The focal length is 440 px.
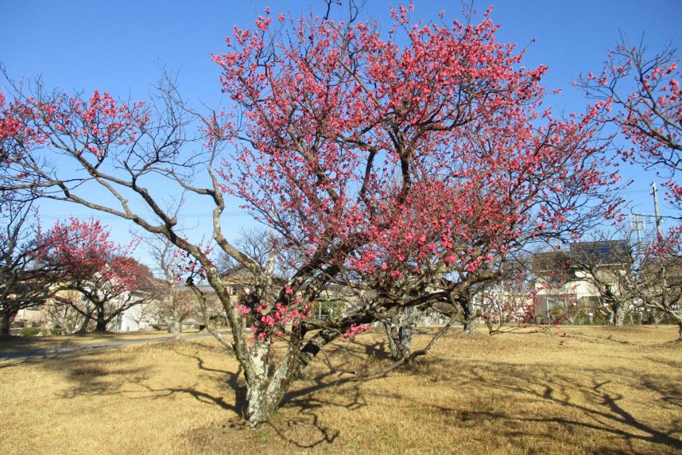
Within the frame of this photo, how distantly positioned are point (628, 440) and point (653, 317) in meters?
27.7

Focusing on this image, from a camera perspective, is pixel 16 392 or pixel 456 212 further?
pixel 16 392

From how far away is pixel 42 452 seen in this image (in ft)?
21.2

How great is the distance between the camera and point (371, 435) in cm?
725

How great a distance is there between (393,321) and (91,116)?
612cm

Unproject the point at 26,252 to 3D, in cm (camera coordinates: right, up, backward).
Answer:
(-1028, -81, -1432)

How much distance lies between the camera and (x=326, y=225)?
6.41 m

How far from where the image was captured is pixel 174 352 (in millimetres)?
15656

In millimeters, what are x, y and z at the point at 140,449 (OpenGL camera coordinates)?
(-3089, -3412, -6742)

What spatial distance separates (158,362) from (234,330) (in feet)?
26.0

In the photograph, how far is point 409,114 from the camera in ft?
21.1

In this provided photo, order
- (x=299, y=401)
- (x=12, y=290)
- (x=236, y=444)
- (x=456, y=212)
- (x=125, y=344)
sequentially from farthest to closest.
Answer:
(x=125, y=344) → (x=12, y=290) → (x=299, y=401) → (x=236, y=444) → (x=456, y=212)

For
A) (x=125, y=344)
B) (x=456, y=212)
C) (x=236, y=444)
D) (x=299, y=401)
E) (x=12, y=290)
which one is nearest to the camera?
(x=456, y=212)

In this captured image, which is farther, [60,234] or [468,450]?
[60,234]

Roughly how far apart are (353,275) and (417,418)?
348 centimetres

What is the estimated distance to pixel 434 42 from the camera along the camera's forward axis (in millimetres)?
6422

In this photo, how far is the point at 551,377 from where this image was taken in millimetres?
11211

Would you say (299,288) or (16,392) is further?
(16,392)

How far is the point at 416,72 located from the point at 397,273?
118 inches

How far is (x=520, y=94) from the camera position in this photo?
22.2 ft

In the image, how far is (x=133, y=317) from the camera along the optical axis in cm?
3791

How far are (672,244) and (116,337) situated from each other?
2425 cm

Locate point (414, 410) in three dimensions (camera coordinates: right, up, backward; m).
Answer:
(1.46, -3.62, -8.70)
